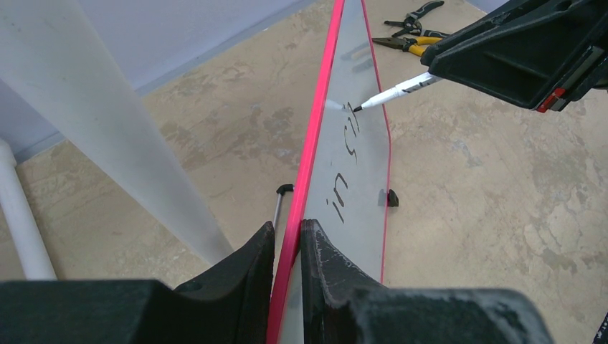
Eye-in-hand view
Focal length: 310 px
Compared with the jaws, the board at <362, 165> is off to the right.
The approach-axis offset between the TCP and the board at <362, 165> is 11 centimetres.
